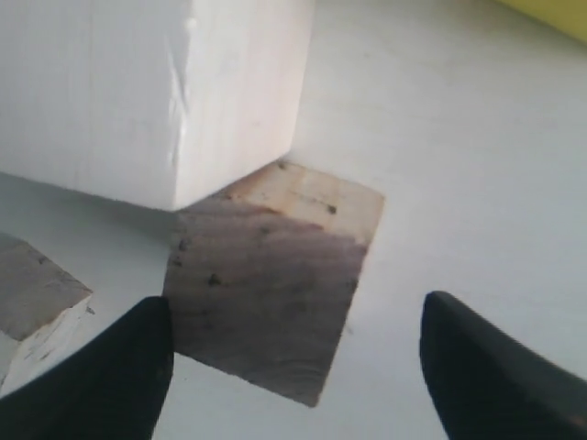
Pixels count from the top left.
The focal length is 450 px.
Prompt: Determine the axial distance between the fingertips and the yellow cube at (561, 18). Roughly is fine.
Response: Still 2 centimetres.

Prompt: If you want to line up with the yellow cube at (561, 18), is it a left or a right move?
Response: Going by the photo, right.

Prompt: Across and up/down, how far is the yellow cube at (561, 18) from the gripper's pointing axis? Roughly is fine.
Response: The gripper should go 7 centimetres to the right and 8 centimetres up.

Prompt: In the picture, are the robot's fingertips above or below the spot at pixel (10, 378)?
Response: In the picture, the robot's fingertips are above the spot at pixel (10, 378).

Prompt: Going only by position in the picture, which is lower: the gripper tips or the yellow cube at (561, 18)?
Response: In the picture, the gripper tips appear lower than the yellow cube at (561, 18).

